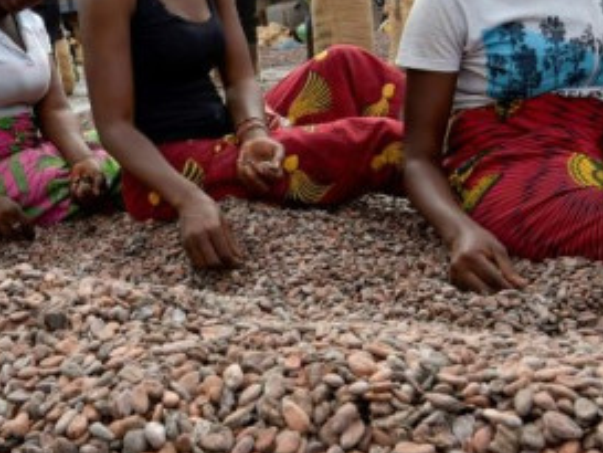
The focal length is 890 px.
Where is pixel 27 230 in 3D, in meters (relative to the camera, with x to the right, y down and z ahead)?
(-0.78, 0.01, 2.50)

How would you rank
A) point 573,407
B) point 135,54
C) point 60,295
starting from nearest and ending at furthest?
point 573,407 < point 60,295 < point 135,54

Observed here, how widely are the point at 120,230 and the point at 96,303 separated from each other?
34.8 inches

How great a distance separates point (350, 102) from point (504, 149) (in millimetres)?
707

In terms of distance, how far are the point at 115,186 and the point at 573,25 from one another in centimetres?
133

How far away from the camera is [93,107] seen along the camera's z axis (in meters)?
2.24

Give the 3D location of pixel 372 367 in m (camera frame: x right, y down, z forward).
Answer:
(0.09, 0.19, 1.19)

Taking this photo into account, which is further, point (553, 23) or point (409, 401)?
point (553, 23)

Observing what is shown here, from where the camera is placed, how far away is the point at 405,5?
5776 millimetres

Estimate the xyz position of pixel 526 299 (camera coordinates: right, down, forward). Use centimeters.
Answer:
(43, 14, 171)

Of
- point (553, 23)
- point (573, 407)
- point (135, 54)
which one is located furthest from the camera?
point (135, 54)

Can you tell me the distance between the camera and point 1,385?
1.28 metres

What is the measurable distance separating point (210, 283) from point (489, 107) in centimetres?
74

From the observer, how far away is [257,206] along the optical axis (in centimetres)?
235

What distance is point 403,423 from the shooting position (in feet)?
3.63

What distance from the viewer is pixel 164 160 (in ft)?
7.28

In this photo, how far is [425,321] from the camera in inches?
66.6

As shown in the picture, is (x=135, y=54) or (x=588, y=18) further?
(x=135, y=54)

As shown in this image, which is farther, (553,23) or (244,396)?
(553,23)

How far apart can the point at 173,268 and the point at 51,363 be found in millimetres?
797

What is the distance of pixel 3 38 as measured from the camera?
2.56m

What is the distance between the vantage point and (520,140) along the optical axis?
6.45 ft

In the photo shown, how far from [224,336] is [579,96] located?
1079 millimetres
